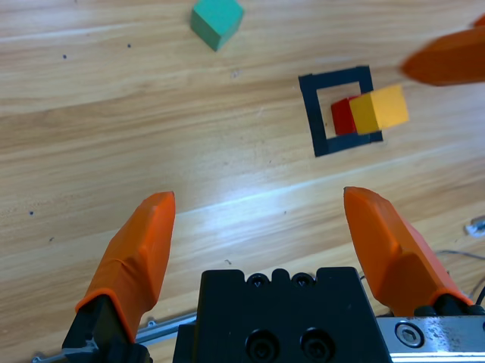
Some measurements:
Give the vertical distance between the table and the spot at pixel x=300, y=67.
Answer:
0.0 cm
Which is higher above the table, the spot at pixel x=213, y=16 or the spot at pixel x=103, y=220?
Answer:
the spot at pixel x=213, y=16
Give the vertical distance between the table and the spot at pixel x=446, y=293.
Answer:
28.0 cm
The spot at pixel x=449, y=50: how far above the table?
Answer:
19.8 cm
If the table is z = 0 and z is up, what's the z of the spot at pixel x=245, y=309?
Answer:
28.0 cm
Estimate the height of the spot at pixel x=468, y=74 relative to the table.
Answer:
20.5 cm
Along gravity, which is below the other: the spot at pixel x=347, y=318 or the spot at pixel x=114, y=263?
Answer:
the spot at pixel x=114, y=263
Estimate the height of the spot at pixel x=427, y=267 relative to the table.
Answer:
27.4 cm
